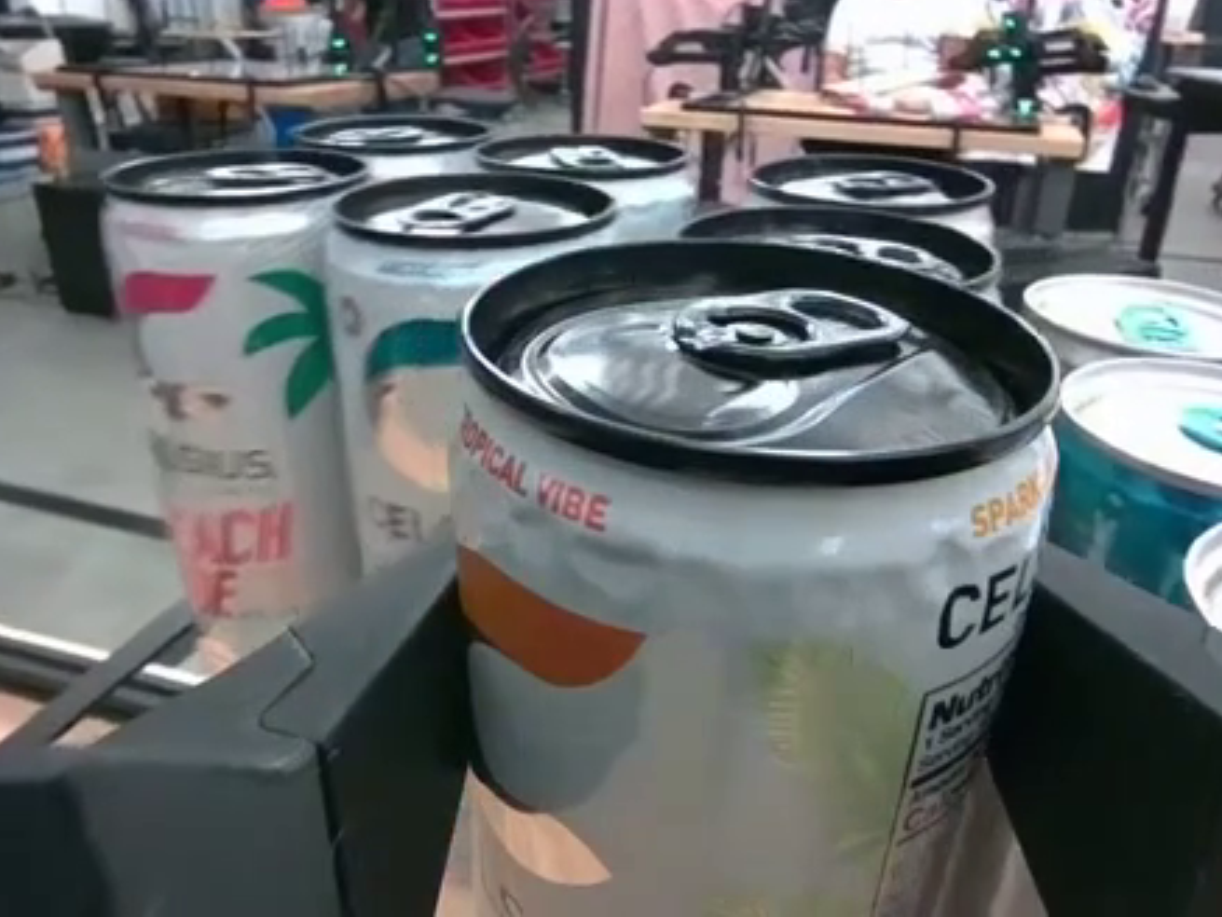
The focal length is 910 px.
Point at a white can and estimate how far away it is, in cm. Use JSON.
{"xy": [739, 554], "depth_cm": 6.8}
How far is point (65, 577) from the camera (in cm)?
189.4
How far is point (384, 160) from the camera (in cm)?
22.7
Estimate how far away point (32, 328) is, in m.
3.143
